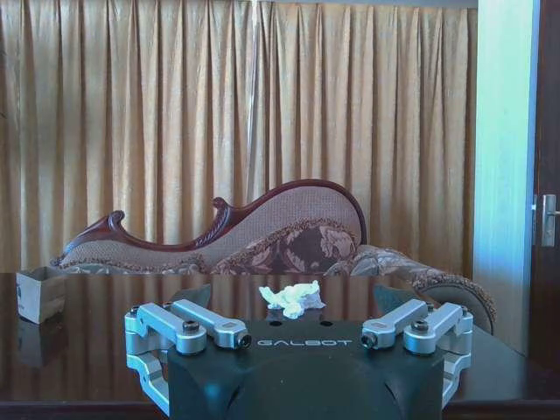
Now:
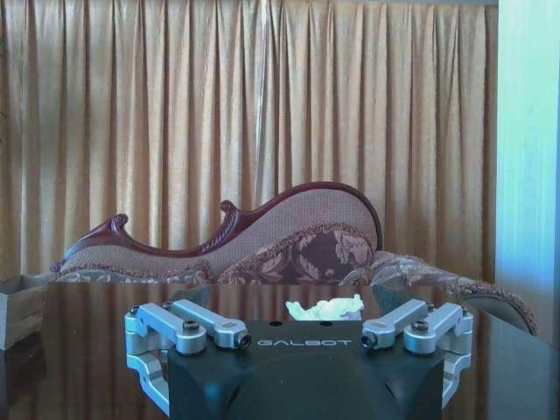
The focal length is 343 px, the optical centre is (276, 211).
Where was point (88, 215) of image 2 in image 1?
[86, 211]
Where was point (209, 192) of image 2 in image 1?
[202, 189]
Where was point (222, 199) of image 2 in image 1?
[215, 195]
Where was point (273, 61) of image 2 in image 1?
[264, 62]
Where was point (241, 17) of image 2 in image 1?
[233, 19]
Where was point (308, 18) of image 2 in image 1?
[297, 20]
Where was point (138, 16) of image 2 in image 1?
[132, 17]
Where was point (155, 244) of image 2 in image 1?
[150, 239]
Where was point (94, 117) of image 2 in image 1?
[90, 116]
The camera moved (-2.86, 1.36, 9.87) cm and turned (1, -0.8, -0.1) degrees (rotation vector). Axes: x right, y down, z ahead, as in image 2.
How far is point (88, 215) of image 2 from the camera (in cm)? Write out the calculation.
In image 1: (86, 211)
Lens distortion: small
Without the rotation = (86, 211) rotated by (-1, 0.8, 0.1) degrees = (92, 217)
Disparity in x = 92 - 88 = 4 px, too small to triangulate
Estimated depth: about 230.4 cm
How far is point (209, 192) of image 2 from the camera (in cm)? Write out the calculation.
In image 1: (202, 189)
Lens distortion: small
Without the rotation = (202, 189) rotated by (-1, 0.8, 0.1) degrees = (207, 195)
Disparity in y = 195 - 192 = 3 px, too small to triangulate
Estimated depth: about 228.8 cm
